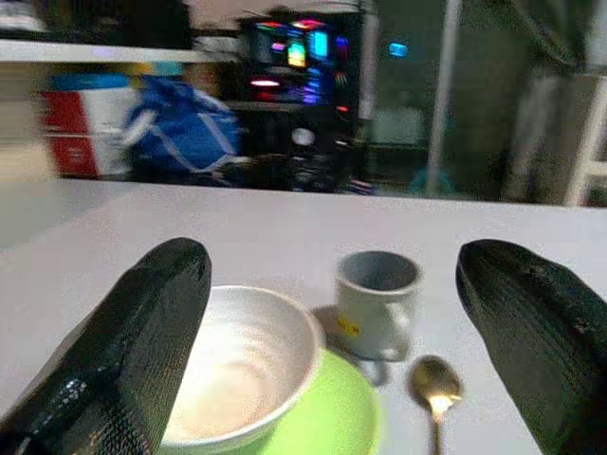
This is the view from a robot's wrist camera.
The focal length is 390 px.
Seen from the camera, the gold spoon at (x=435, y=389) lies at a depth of 0.31 meters.
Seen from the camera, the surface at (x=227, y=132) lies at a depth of 1.02 meters.
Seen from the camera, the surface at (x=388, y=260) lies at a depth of 0.38 meters.
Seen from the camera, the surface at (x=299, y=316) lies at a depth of 0.30 meters.
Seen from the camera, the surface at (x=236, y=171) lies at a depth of 1.02 meters.
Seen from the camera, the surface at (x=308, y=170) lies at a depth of 1.13 meters.
